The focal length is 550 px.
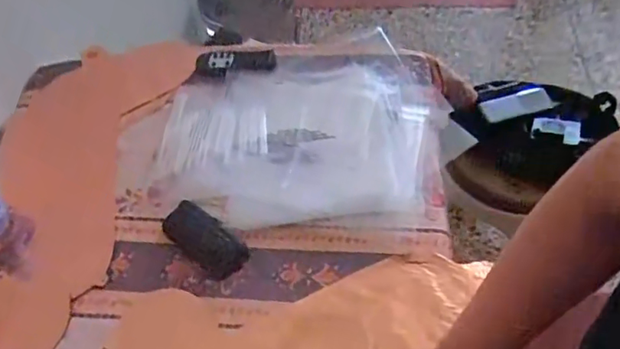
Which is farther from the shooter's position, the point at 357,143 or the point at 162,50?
the point at 162,50

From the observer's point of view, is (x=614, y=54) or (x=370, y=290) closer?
(x=370, y=290)

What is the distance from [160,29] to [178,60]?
0.931 metres

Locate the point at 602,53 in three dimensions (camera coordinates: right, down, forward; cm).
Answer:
(84.0, -34.6, 157.0)

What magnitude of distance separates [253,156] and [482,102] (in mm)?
476

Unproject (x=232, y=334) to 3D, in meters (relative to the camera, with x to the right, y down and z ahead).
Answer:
(-0.080, 0.164, 0.560)

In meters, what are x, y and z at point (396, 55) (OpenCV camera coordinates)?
(0.119, -0.164, 0.756)

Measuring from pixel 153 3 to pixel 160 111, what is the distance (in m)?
0.958

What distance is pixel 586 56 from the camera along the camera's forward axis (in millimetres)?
1590

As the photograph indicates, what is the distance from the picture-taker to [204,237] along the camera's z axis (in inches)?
24.39

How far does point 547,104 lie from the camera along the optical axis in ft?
3.167

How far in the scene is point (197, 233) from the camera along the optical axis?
2.049 feet

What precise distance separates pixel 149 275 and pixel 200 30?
3.539 ft

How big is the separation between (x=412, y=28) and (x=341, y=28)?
220 mm

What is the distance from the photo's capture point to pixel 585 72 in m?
1.574

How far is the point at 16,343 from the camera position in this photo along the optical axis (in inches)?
23.78

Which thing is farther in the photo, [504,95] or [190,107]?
[504,95]

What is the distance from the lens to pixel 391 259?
59.4cm

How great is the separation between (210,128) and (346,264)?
25.3 centimetres

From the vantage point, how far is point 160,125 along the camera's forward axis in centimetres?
71.4

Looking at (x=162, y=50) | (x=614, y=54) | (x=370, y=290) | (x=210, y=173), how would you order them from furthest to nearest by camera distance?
(x=614, y=54) → (x=162, y=50) → (x=210, y=173) → (x=370, y=290)

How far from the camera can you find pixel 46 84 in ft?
2.579

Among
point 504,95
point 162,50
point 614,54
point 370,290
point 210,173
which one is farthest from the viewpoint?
point 614,54
